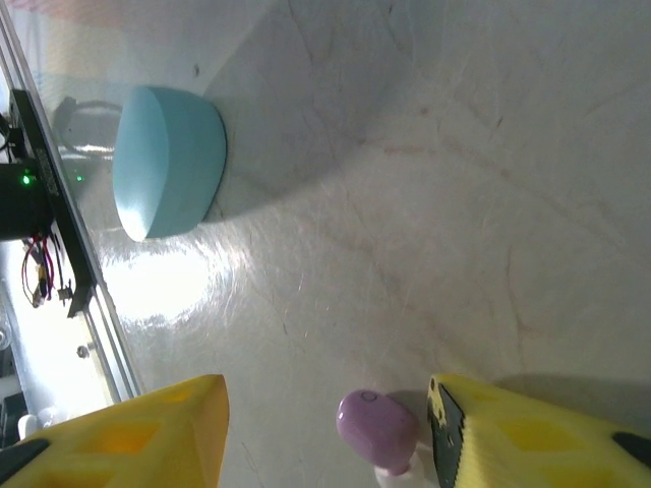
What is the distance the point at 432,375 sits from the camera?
3.44 inches

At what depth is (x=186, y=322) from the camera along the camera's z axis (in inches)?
7.33

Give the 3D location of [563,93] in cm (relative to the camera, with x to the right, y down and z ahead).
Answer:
(4.2, -2.7, 6.9)

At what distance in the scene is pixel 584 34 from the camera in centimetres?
6.6

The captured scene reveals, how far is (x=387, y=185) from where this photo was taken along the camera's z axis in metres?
0.097

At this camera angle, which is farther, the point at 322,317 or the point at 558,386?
the point at 322,317

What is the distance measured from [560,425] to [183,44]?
0.548 feet

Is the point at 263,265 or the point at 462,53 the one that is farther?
the point at 263,265

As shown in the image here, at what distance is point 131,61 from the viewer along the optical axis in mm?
187

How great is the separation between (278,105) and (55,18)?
9.24 inches

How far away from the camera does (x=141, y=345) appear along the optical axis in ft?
0.769

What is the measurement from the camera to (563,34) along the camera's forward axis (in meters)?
0.068

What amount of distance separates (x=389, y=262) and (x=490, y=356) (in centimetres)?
3.1

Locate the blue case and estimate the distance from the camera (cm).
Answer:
(168, 161), 12.7 cm

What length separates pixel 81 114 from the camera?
24.9 cm

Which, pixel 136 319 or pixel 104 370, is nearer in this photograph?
pixel 136 319

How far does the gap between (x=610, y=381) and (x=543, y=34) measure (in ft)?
0.205

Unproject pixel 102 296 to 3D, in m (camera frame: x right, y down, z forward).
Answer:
(-0.151, 0.035, 0.275)

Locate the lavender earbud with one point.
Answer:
[376,427]
